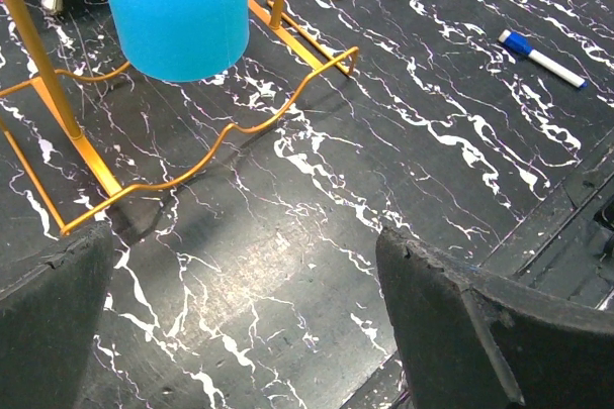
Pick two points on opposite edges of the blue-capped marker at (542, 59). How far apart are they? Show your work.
Real span ≈ 11.1 cm
Opposite edges: (503, 33), (583, 87)
Span in the image = sqrt((583 - 503)^2 + (87 - 33)^2) = 97 px
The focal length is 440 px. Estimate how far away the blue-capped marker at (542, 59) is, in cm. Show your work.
Depth = focal length * real span / span in the image = 440 * 11.1 / 97 = 50.4 cm
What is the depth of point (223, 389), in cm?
33.7
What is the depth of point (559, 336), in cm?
6.1
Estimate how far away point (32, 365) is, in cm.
9.3
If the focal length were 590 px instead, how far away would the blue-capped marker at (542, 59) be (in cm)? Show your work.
Depth = focal length * real span / span in the image = 590 * 11.1 / 97 = 67.5 cm
